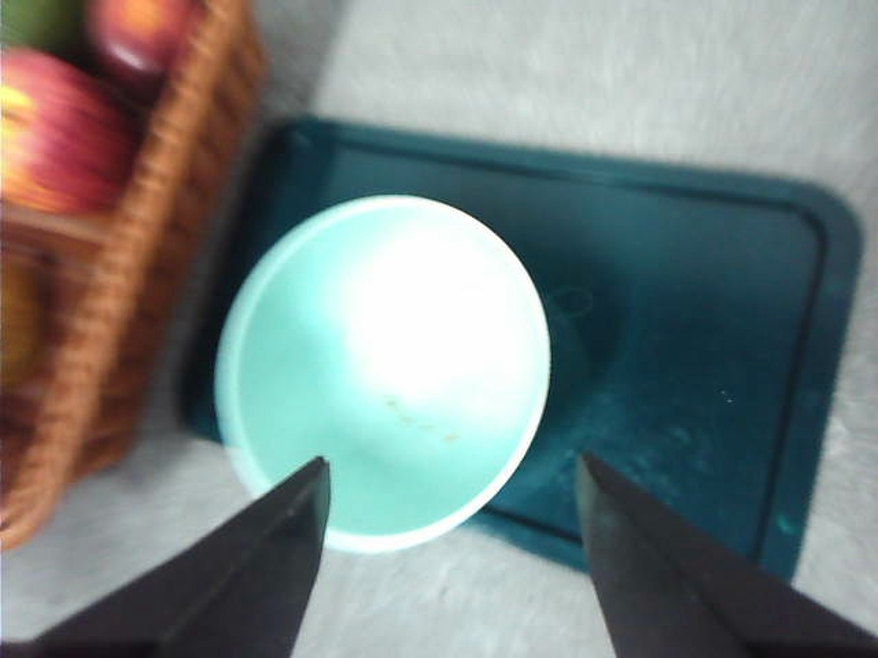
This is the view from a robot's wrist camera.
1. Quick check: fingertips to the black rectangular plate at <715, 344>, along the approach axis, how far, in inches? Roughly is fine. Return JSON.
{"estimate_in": 4}
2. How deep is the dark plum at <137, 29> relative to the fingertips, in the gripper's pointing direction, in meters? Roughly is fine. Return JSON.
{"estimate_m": 0.19}
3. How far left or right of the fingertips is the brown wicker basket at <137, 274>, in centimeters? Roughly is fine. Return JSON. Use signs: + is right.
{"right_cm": -13}
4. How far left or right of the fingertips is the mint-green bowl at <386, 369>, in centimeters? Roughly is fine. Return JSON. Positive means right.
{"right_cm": -3}
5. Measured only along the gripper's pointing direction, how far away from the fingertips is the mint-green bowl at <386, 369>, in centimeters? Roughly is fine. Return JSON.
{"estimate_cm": 14}
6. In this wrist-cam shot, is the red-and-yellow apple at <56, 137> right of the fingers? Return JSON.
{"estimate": false}
